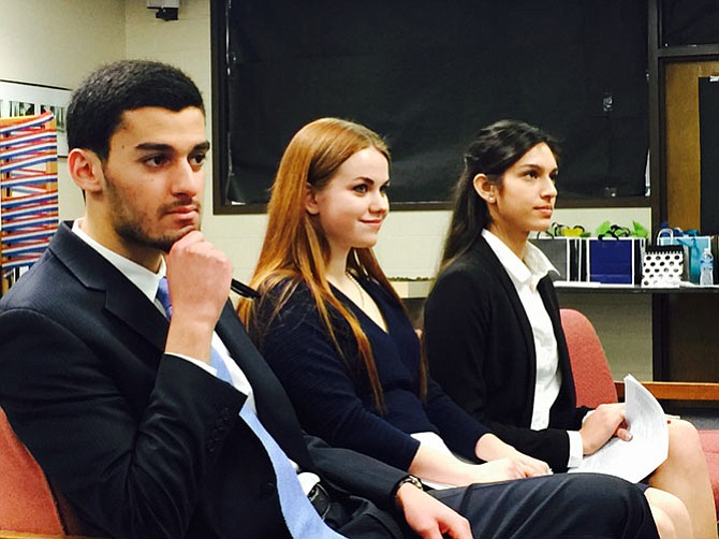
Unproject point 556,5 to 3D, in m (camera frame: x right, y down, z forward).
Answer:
(1.05, -1.41, 5.48)

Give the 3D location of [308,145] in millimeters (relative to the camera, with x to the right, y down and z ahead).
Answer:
(-101, -246, 2039)

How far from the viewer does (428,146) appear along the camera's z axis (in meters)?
5.71

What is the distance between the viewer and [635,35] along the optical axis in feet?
17.7

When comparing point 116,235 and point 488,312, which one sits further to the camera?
point 488,312

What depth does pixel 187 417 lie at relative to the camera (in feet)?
4.38

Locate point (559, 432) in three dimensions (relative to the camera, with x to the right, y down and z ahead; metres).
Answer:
(0.44, 0.36, 2.25)

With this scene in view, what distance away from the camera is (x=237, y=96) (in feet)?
19.8

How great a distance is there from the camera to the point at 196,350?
138cm

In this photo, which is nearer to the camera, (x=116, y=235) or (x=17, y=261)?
(x=116, y=235)

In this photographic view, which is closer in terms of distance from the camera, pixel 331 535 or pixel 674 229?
pixel 331 535

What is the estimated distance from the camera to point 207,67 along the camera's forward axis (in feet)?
19.9

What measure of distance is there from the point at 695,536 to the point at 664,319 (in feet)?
11.3

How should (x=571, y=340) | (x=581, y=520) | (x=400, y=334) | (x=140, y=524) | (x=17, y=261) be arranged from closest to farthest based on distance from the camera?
(x=140, y=524)
(x=581, y=520)
(x=400, y=334)
(x=571, y=340)
(x=17, y=261)

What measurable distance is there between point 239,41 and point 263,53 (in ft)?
0.55

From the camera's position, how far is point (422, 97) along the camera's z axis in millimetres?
5688

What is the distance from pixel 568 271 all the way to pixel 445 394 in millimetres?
3046

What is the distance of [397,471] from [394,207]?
13.5ft

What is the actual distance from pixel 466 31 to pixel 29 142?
238 cm

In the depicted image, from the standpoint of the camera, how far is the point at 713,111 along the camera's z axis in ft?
17.4

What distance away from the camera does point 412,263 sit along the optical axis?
5.76 metres

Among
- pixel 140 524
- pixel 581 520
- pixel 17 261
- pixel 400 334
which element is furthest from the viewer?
pixel 17 261

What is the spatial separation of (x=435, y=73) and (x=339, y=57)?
0.57 meters
